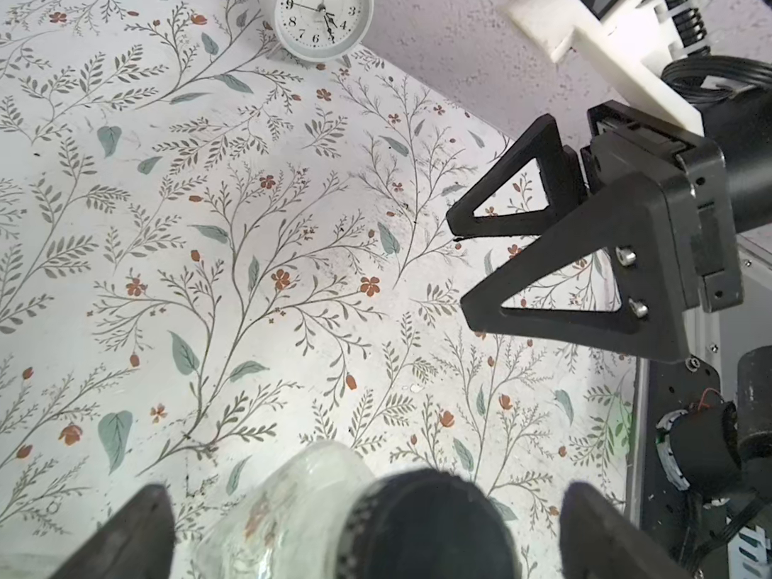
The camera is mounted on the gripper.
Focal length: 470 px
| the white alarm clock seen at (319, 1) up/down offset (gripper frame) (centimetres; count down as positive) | -7 |
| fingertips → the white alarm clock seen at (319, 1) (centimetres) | 45 |
